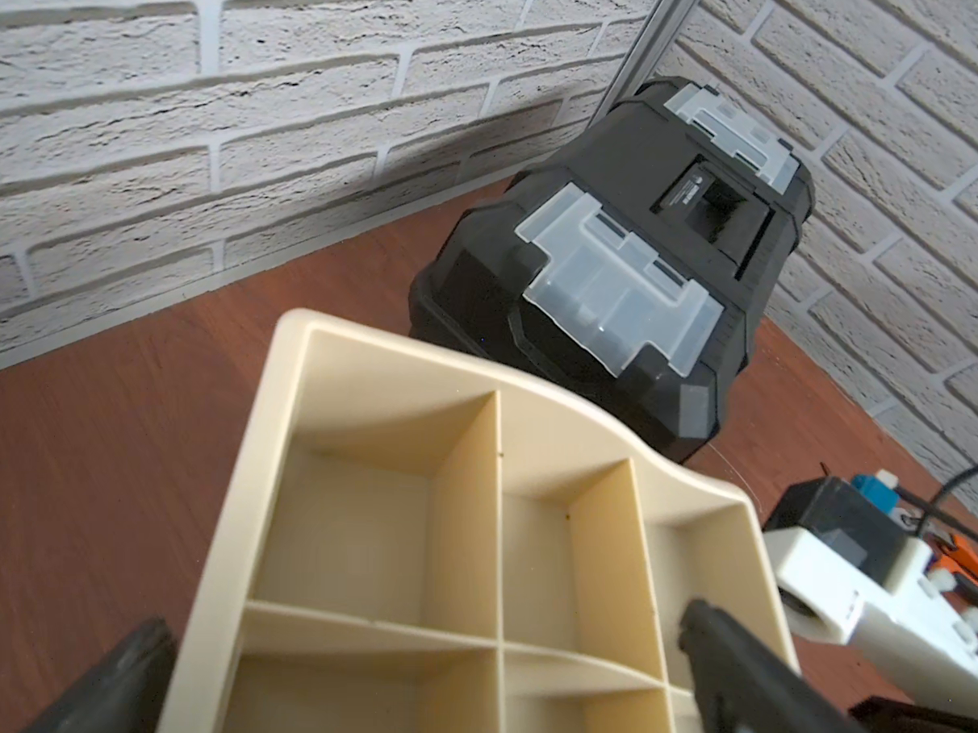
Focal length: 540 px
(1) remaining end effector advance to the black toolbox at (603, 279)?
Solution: The along-axis distance from the fingertips to the black toolbox at (603, 279) works out to 9.7 in.
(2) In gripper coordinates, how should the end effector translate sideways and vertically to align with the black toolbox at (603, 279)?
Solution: The in-plane displacement from the gripper axis to the black toolbox at (603, 279) amounts to 4.0 in right and 1.6 in down.
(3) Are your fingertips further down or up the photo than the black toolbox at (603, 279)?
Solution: In the photo, the fingertips appear further down.
